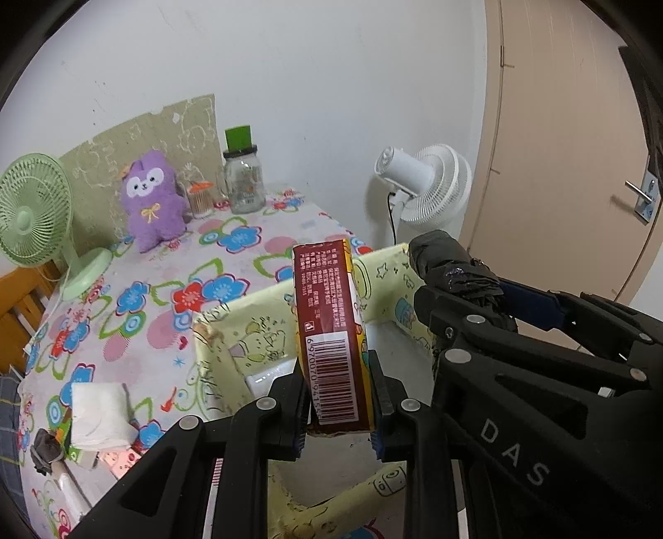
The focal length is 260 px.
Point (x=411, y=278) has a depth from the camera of 22.8 cm.
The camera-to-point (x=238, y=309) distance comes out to 17.2 cm.
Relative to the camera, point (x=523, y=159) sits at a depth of 70.7 cm.
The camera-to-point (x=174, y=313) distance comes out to 29.6 cm.
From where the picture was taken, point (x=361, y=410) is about 7.7 cm away.
